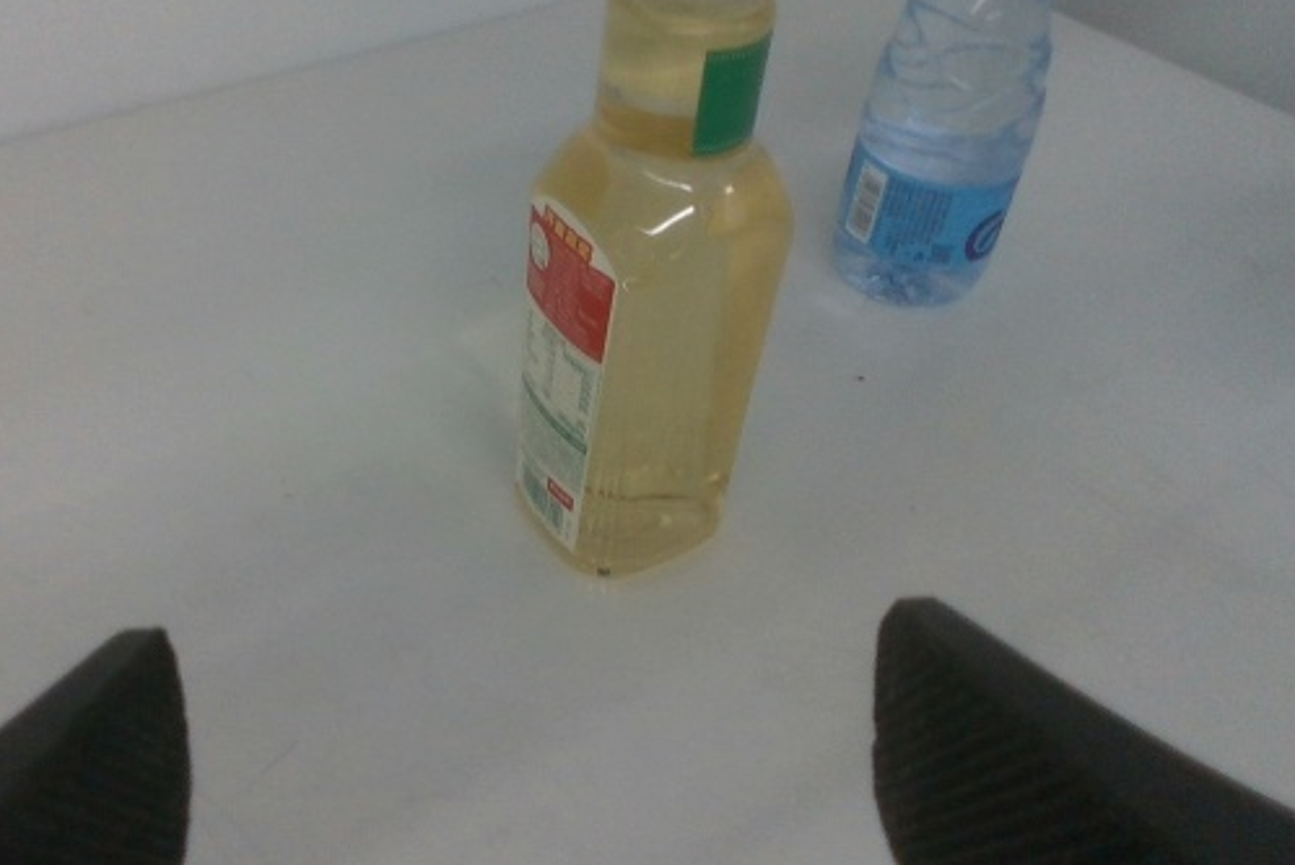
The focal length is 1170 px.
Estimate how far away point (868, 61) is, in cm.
69.6
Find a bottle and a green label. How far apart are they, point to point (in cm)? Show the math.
Bottle: pixel (657, 206), depth: about 29.4 cm
Green label: pixel (733, 68), depth: about 27.2 cm
Gap across the image: about 3.1 cm
Depth gap = 29.4 - 27.2 = 2.2 cm
Straight-line distance = sqrt(gap across the image^2 + depth gap^2) = sqrt(3.1^2 + 2.2^2) = 3.8 cm
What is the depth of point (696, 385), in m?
0.339
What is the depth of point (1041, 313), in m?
0.505
